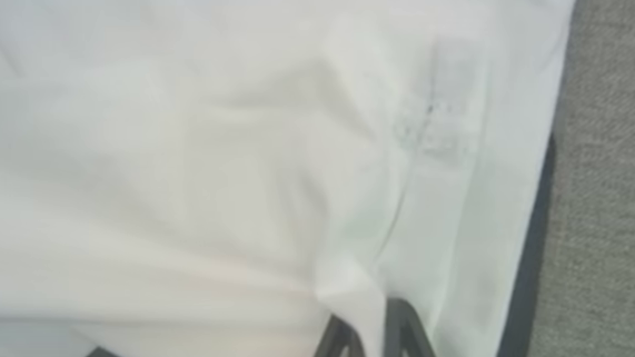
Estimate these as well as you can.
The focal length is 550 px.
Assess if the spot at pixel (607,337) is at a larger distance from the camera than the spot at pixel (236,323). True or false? false
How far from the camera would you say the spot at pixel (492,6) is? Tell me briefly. 4.6 in or so.
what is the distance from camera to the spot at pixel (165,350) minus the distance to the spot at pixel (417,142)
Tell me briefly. The spot at pixel (165,350) is 0.8 in farther back.
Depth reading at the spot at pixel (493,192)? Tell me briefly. The camera is 4.5 in from the spot at pixel (493,192).
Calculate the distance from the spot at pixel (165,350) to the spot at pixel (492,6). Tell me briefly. roughly 4.3 in
